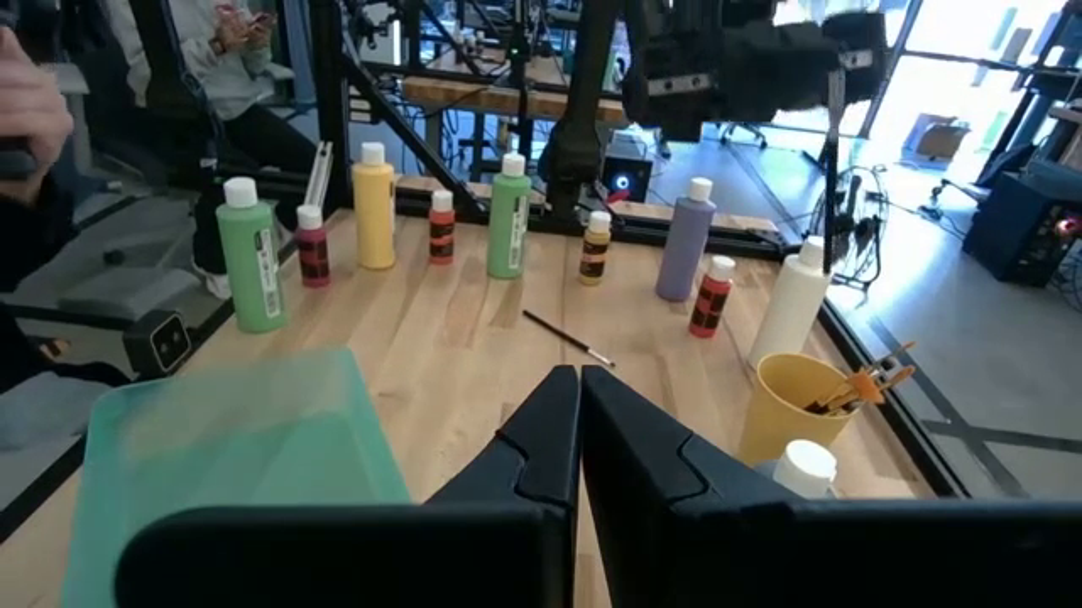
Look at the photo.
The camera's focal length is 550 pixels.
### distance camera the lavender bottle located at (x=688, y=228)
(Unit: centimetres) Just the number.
69.3

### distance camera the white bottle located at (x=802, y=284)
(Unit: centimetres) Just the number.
56.1

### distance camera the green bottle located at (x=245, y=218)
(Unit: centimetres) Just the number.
53.2

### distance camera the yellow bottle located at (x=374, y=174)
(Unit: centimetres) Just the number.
66.5

